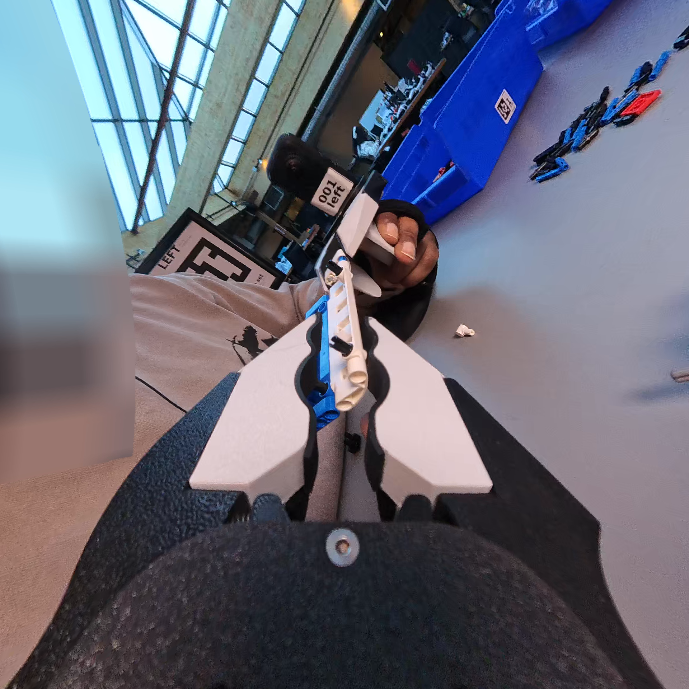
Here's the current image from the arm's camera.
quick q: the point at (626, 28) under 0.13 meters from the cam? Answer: no
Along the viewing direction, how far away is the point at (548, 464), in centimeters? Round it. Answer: approx. 14 centimeters
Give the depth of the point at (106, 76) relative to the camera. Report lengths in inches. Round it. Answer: approx. 166 inches
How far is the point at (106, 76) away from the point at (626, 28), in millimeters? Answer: approx. 6503 millimeters
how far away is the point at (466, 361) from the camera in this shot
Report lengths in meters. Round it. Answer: approx. 0.22 meters
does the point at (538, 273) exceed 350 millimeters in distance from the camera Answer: no
